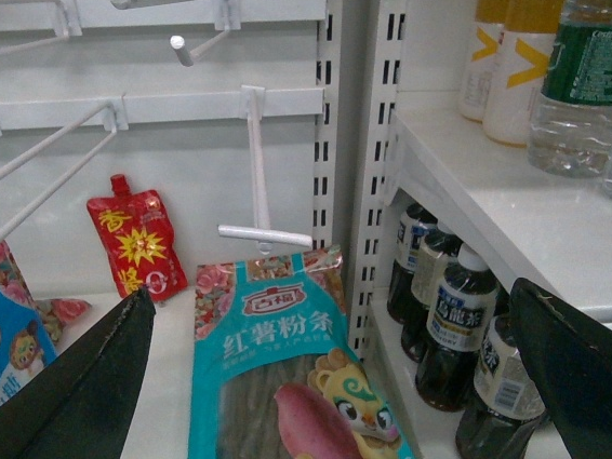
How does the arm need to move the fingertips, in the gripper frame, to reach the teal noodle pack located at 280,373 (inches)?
left: 0.6, down: 11.2 and forward: 8.3

